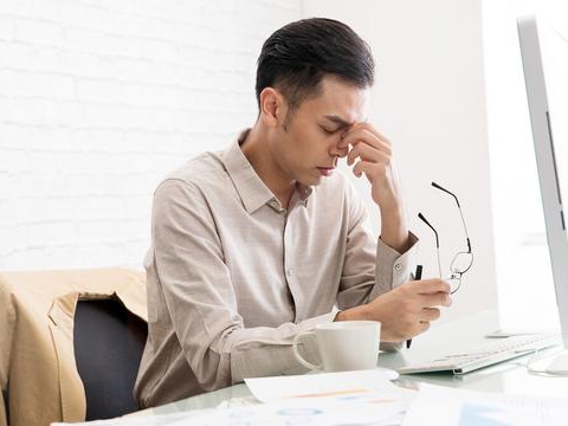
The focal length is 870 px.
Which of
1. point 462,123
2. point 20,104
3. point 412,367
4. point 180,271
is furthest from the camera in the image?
point 462,123

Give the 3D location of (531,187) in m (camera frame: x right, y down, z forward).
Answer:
(1.03, -0.11, 3.64)

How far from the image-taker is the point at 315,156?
162cm

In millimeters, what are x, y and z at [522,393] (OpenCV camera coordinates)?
(290, 220, 1065)

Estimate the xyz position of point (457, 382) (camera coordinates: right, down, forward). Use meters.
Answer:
(0.23, 0.22, 1.15)

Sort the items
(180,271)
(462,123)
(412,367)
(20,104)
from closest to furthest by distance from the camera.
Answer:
(412,367) → (180,271) → (20,104) → (462,123)

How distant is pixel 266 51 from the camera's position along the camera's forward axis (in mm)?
1681

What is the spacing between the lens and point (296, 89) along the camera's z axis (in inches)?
63.6

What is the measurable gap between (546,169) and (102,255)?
2058 millimetres

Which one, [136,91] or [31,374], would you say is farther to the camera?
[136,91]

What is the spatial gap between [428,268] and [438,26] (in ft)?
3.25

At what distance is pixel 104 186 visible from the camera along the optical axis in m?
2.86

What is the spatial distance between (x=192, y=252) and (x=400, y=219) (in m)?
0.42

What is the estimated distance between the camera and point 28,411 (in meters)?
1.33

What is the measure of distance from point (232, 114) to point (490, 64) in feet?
3.48

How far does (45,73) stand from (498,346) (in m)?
1.81

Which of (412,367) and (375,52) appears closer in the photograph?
(412,367)

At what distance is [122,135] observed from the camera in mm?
2946

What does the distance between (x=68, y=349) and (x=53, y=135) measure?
1.47 metres

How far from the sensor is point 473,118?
138 inches

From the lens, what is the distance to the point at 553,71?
104 cm

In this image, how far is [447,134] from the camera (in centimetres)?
356
